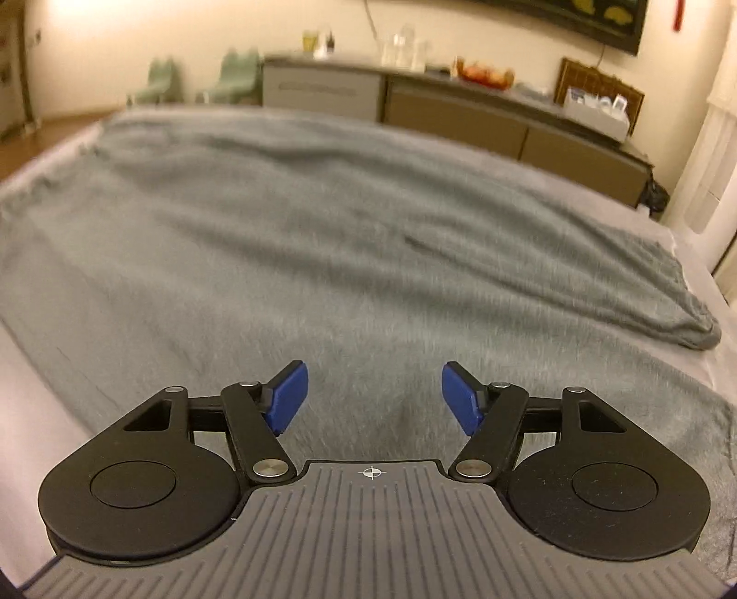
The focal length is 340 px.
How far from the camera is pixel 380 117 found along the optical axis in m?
1.164

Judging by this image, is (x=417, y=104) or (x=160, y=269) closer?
(x=160, y=269)

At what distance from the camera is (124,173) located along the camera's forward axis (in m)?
0.296

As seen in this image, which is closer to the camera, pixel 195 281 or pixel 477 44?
pixel 195 281

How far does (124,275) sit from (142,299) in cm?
3.2

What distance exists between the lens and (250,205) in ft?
0.849

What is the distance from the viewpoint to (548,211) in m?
0.317

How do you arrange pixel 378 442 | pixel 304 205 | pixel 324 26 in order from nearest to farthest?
pixel 378 442
pixel 304 205
pixel 324 26

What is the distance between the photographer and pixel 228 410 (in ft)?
0.254

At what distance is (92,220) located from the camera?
0.766 feet

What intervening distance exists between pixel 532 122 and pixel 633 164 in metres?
0.401

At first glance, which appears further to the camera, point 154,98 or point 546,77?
point 154,98

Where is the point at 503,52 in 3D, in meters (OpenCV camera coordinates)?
(0.523, -1.007, 1.079)

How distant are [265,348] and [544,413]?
13.7 cm

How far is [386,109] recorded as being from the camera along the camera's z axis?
1115 millimetres

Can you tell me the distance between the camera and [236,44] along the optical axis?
137.2cm

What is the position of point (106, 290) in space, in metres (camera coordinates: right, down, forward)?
(-0.185, -0.005, 0.182)

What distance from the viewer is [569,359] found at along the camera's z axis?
183mm

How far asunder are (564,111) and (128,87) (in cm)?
270.5

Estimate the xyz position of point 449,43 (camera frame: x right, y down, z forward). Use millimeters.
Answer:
(307, -1067, 1128)

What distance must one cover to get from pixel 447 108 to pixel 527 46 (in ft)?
1.738

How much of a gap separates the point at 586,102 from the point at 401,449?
48.89 inches

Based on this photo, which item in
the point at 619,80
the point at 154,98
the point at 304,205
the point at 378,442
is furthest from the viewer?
the point at 154,98
